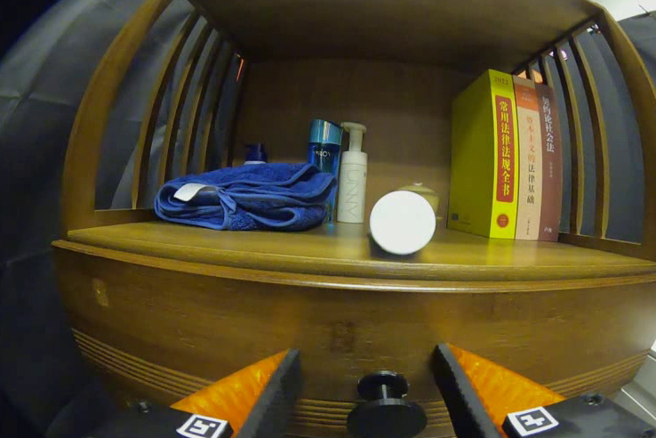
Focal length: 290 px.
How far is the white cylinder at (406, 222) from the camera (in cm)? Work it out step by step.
Actual size ~ 4.0 cm
Edges: (370, 222), (435, 222)
Size in pixels = 435 - 370 = 65 px
Depth = focal length * actual size / size in pixels = 290 * 4.0 / 65 = 17.8 cm
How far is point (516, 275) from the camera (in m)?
0.159
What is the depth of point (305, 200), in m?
0.298
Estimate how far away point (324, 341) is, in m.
0.149
